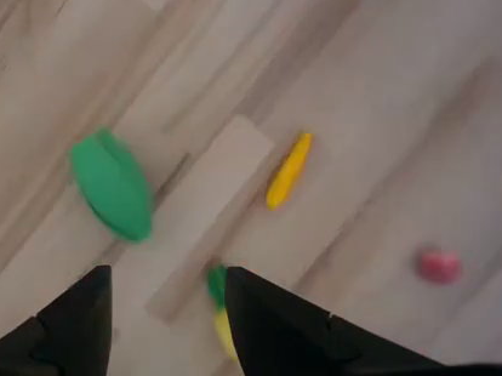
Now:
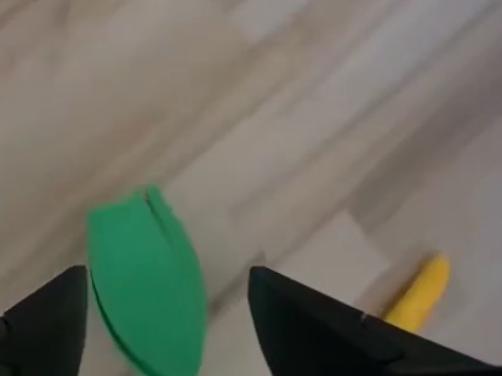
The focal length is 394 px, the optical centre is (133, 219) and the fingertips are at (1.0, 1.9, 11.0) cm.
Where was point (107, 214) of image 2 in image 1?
[82, 152]
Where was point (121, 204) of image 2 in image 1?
[89, 144]
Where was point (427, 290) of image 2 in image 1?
[296, 157]
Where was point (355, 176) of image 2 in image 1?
[243, 89]
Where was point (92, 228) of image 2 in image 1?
[75, 162]
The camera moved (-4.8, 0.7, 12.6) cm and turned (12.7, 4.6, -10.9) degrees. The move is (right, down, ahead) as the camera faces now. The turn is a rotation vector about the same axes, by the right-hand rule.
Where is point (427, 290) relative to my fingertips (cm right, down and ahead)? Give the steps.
In image 1: (296, 157)
Lens distortion: small
Corrected for the turn = (296, 157) rotated by (-12.7, -4.6, 10.9) degrees = (260, 273)
Disparity in x = 260 - 427 = -167 px
Pixels from centre = 260 - 133 = 127 px
Depth = (focal length · move right - pixels from centre · move ahead) / disparity = (394 · (-4.8) - 127 · 12.6) / (-167) = (-1891.2 - 1600.2) / (-167) = -3491.4 / (-167) = 20.9 cm
Right of the camera ≈ 15.8 cm
Down from the camera ≈ 3.8 cm
Offset = (right, down, depth) - fingertips = (15.8, 3.8, 20.9) - (1.0, 1.9, 11.0) = (14.8, 1.9, 9.9) cm
Between the fingers? no
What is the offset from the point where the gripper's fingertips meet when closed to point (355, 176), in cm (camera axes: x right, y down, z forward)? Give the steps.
In image 1: (243, 89)
Lens distortion: small
Corrected for the turn = (243, 89) rotated by (-12.7, -4.6, 10.9) degrees = (219, 200)
Disparity in x = 219 - 355 = -136 px
Pixels from centre = 219 - 133 = 86 px
Depth = (focal length · move right - pixels from centre · move ahead) / disparity = (394 · (-4.8) - 86 · 12.6) / (-136) = (-1891.2 - 1083.6) / (-136) = -2974.8 / (-136) = 21.9 cm
Right of the camera = (x - centre x) · depth / focal length = (355 - 133) · 21.9 / 394 = 12.3 cm
Down from the camera = (y - centre y) · depth / focal length = (176 - 219) · 21.9 / 394 = -2.4 cm
Offset = (right, down, depth) - fingertips = (12.3, -2.4, 21.9) - (1.0, 1.9, 11.0) = (11.3, -4.3, 10.9) cm
Between the fingers? no
